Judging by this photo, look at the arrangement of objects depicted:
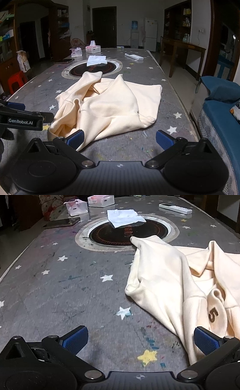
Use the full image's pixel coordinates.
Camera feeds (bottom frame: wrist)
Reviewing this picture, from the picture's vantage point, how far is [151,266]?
29.1cm

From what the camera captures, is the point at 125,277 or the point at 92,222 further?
the point at 92,222

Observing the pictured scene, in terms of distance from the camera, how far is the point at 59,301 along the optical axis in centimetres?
26.4

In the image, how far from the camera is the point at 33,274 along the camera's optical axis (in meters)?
0.341

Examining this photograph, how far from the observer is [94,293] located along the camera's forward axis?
0.269 meters

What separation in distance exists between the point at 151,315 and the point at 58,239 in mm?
406

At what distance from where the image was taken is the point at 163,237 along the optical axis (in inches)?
16.14

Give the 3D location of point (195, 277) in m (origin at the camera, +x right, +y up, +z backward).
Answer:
(0.129, 0.025, -0.261)

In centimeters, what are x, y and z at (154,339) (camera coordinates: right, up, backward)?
(4.2, -5.8, -19.4)

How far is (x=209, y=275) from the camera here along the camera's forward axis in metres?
0.258

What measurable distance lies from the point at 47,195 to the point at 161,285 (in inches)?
164.35

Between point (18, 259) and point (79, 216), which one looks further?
point (79, 216)

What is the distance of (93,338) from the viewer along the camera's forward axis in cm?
20.5

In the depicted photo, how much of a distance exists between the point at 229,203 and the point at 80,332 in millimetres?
2970

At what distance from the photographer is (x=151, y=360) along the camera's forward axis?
0.173 metres

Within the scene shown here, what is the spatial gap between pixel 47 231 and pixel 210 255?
578 millimetres
